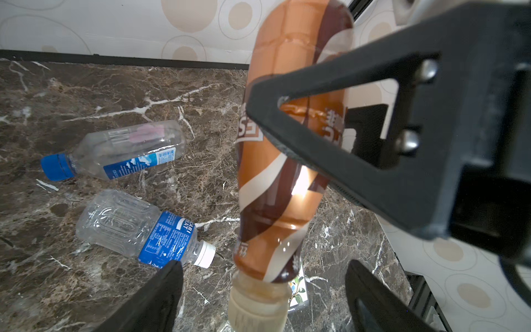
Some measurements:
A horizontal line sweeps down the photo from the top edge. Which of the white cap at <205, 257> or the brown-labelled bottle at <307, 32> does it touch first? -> the brown-labelled bottle
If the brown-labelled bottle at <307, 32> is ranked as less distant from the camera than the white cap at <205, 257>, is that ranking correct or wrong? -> correct
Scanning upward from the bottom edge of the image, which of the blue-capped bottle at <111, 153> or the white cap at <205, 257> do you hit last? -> the blue-capped bottle
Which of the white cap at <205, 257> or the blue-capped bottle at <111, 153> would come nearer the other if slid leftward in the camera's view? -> the white cap
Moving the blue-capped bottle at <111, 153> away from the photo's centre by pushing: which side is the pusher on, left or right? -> right
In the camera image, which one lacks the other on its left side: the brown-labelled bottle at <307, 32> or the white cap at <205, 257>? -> the white cap
